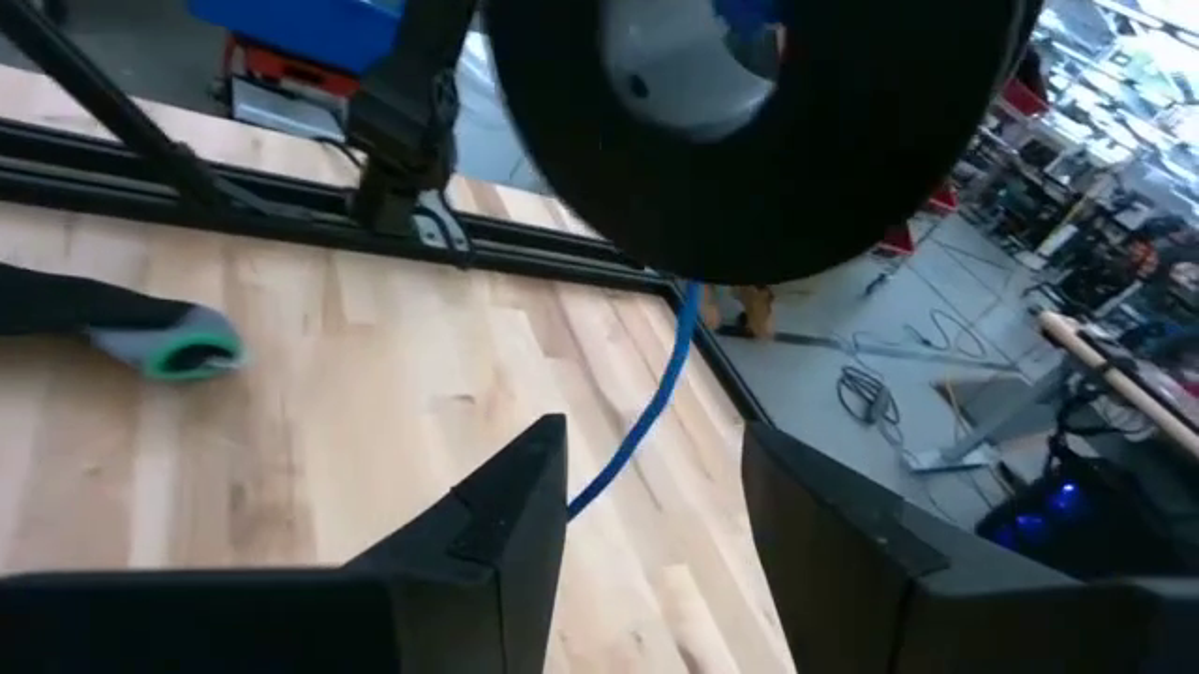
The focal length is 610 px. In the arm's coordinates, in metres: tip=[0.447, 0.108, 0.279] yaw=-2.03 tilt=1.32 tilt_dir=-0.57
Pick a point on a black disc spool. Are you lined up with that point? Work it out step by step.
Black disc spool: pixel (750, 113)
Spot straight below the gripper: (660, 442)
Offset right in the picture ≈ -0.015 m (measured in the arm's xy plane; from this camera angle, the point appears right of the landing spot)
Offset up in the picture ≈ 0.001 m
Picture right, in the arm's axes = (cos(yaw), sin(yaw)) = (cos(-2.03), sin(-2.03)) = (-0.443, -0.896)
Picture up, in the arm's axes = (-sin(yaw), cos(yaw)) = (0.896, -0.443)
Move = offset right * picture right + offset up * picture up = -0.015 * (-0.443, -0.896) + 0.001 * (0.896, -0.443) = (0.008, 0.013) m
Goal = tip + move = (0.447, 0.108) + (0.008, 0.013) = (0.455, 0.121) m
Distance to move = sqrt(0.008^2 + 0.013^2) = 0.015 m
Lined up (within 0.02 m)? 0.015 < 0.02, so yes
